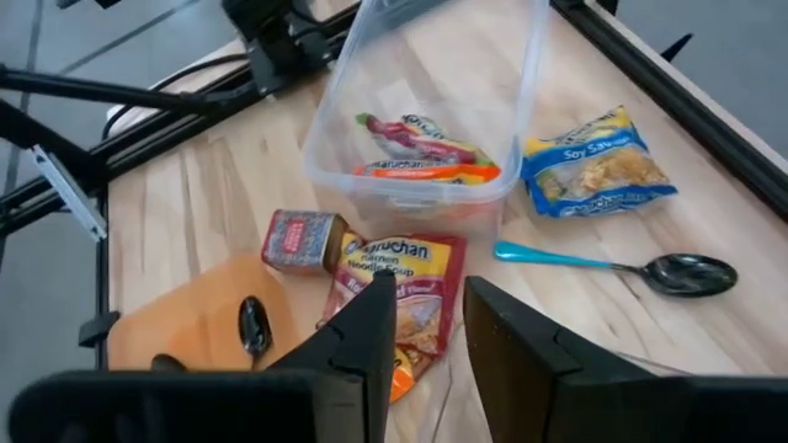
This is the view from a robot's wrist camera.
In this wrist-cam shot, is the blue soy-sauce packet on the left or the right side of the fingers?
That's right.
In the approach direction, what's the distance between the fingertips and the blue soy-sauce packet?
0.287 meters.
